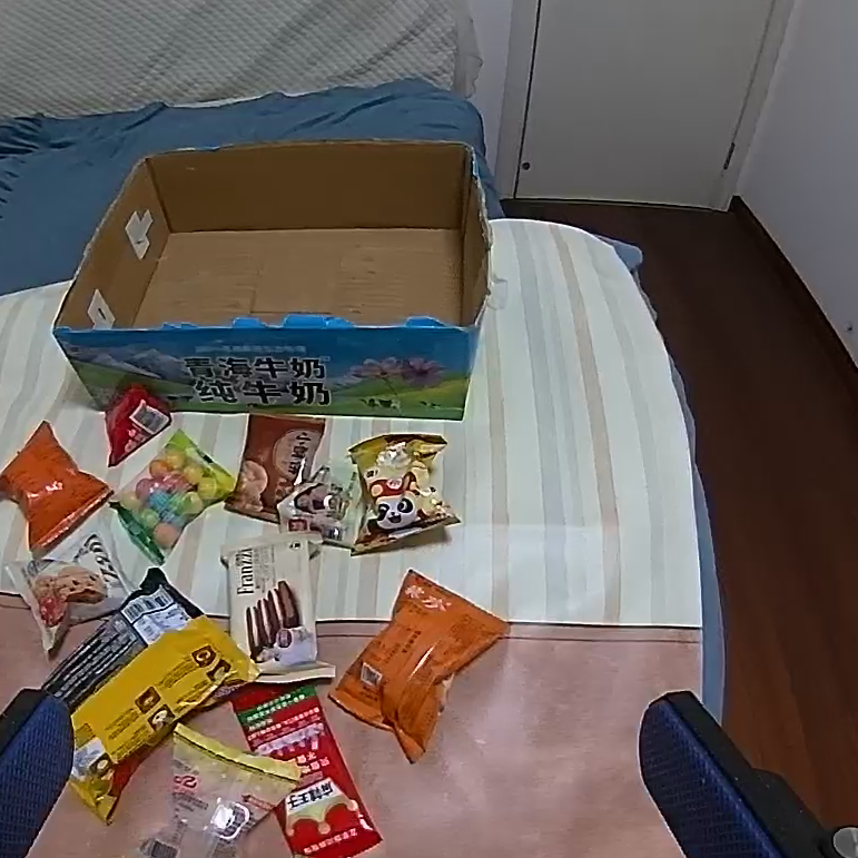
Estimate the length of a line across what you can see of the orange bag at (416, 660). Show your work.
Actual size ≈ 10.7 cm
Opposite edges: (372, 726), (461, 596)
Apparent size = √((461 − 372)² + (726 − 596)²) = 158 px
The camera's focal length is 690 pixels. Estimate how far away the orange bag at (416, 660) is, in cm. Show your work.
Depth = focal length × actual size ÷ apparent size = 690 × 10.7 ÷ 158 = 46.7 cm
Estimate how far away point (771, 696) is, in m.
1.173
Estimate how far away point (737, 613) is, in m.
1.276
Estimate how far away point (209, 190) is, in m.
0.659
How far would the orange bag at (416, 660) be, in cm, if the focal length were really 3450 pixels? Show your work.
Depth = focal length × actual size ÷ apparent size = 3450 × 10.7 ÷ 158 = 233.6 cm
